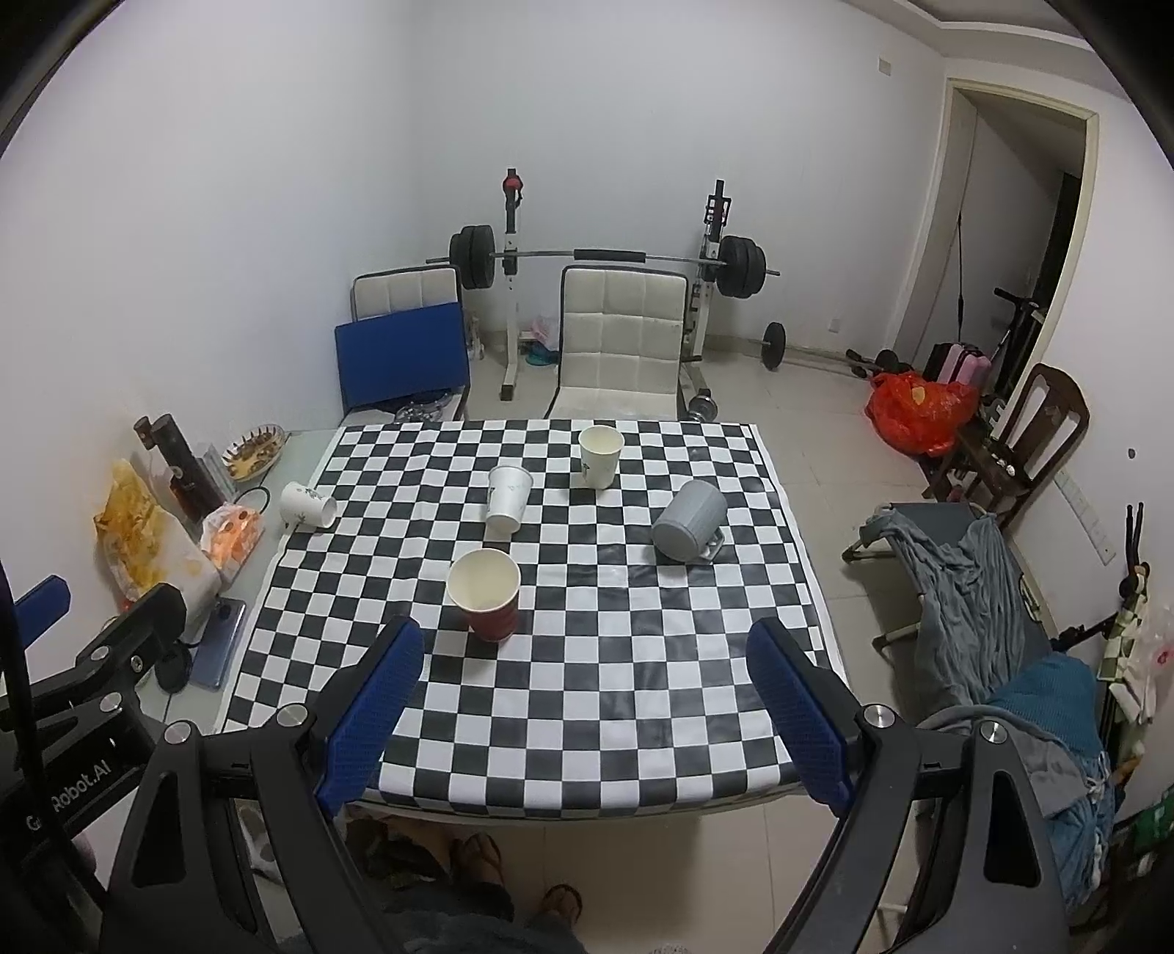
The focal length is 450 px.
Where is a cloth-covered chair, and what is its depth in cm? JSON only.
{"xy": [969, 588], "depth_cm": 116.3}
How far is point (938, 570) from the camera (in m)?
1.198
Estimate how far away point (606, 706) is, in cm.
52.2
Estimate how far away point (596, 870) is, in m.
0.866
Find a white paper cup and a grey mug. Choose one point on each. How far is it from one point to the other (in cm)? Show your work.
White paper cup: at (508, 500), depth: about 68.2 cm
Grey mug: at (688, 522), depth: about 63.4 cm
Difference across the image: about 26.4 cm
Depth difference = 68.2 - 63.4 = 4.8 cm
Total distance = sqrt(difference across the image^2 + depth difference^2) = sqrt(26.4^2 + 4.8^2) = 26.8 cm
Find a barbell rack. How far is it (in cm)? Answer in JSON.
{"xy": [610, 256], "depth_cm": 191.8}
